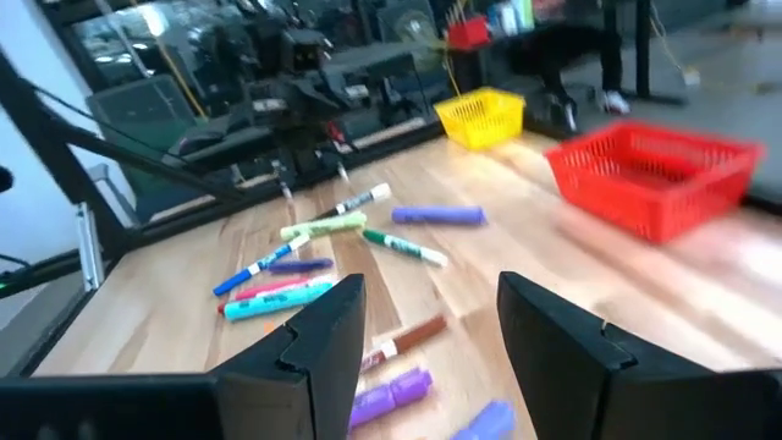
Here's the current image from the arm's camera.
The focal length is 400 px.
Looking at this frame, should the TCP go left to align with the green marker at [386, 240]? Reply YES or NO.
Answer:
YES
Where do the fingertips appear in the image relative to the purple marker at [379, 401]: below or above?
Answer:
The fingertips appear above the purple marker at [379, 401] in the image.
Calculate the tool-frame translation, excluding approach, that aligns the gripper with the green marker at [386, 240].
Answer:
To line the gripper up with the green marker at [386, 240] in its own frame, it should move 23 mm left and 131 mm down.
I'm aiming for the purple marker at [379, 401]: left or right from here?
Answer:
To reach the purple marker at [379, 401], the hand has to go left.
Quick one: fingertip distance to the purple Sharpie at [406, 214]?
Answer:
From the end effector fingertips to the purple Sharpie at [406, 214] it is 394 mm.
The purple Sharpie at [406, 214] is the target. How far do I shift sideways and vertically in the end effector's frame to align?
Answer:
To center the purple Sharpie at [406, 214] on the tool axis, the gripper moves 1 mm right and 114 mm down.
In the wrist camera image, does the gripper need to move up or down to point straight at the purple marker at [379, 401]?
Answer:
Seen from the hand camera, aiming at the purple marker at [379, 401] calls for a shift down.
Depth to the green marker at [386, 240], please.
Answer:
As far as I can tell, the green marker at [386, 240] is 470 mm from the camera.
